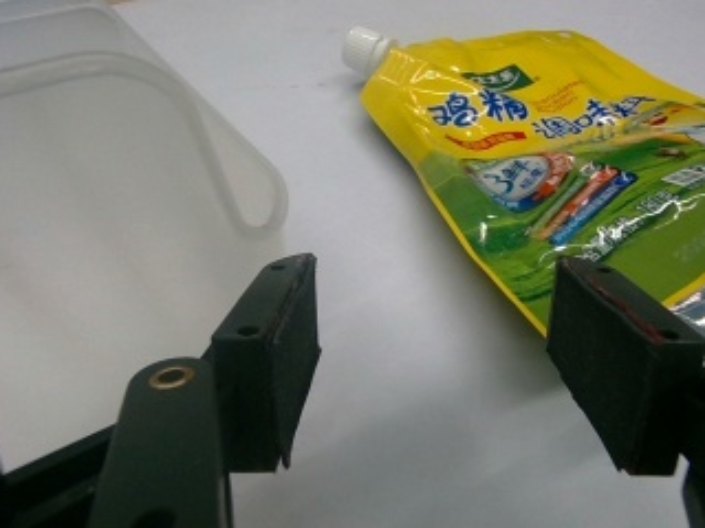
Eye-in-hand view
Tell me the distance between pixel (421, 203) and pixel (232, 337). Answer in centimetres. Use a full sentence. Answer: The distance separating pixel (421, 203) and pixel (232, 337) is roughly 12.3 centimetres.
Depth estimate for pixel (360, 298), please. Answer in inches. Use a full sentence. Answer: Relative to the camera, pixel (360, 298) sits at a depth of 5.9 inches.
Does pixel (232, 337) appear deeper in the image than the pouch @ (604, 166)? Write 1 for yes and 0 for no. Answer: 0
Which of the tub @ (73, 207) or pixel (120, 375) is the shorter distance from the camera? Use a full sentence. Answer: Measured from the camera, the closer of the tub @ (73, 207) and pixel (120, 375) is pixel (120, 375).
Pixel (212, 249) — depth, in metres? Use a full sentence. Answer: Pixel (212, 249) appears at a camera distance of 0.169 metres.
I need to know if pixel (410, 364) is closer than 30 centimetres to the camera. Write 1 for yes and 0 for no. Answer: 1
